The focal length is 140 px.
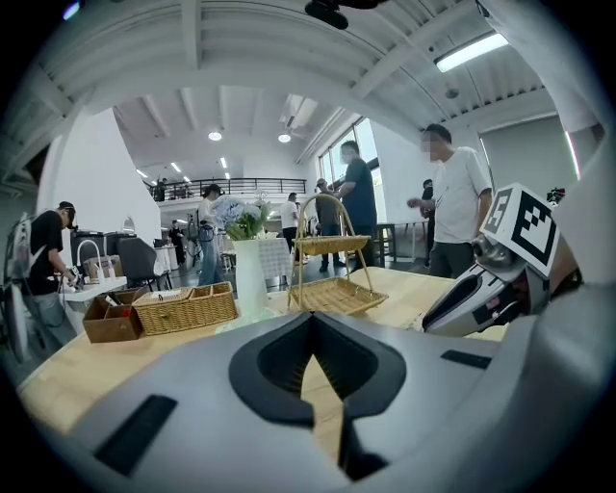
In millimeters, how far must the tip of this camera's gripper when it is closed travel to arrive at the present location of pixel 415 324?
290

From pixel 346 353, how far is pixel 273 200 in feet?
19.751

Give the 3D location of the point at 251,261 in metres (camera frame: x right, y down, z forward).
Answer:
(-0.168, 0.051, 0.397)

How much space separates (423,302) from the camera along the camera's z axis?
1.194 ft

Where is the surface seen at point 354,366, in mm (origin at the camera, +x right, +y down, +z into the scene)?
(23, 65, 61)

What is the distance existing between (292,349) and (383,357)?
0.171 feet

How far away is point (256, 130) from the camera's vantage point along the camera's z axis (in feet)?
13.384

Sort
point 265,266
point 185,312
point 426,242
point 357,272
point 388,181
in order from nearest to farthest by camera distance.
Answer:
point 185,312
point 357,272
point 265,266
point 426,242
point 388,181

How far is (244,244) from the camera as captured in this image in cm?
38.5

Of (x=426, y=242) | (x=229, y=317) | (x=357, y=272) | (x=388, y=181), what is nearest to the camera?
(x=229, y=317)

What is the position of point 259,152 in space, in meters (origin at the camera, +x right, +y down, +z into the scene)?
(-1.960, -3.509, 4.872)

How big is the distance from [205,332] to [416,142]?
12.412ft

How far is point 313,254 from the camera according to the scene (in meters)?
0.317

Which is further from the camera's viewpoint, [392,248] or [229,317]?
[392,248]

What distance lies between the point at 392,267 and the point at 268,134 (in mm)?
5687

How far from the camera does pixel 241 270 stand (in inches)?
15.19

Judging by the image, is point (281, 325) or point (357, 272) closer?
point (281, 325)

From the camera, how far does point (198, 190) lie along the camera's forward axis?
441.5 cm

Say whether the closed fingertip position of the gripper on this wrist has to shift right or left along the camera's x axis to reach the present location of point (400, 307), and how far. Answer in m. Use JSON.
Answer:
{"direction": "right", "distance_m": 0.259}

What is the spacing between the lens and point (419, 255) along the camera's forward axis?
259.2 centimetres

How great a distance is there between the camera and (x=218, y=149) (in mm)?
4075

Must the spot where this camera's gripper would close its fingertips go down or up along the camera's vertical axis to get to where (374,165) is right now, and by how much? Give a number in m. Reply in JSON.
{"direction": "up", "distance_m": 2.226}

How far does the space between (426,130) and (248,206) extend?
148.21 inches

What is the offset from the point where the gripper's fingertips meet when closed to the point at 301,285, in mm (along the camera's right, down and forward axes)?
(-28, 45, 223)

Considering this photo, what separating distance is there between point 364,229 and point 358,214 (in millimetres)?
173

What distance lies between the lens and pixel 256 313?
0.294 meters
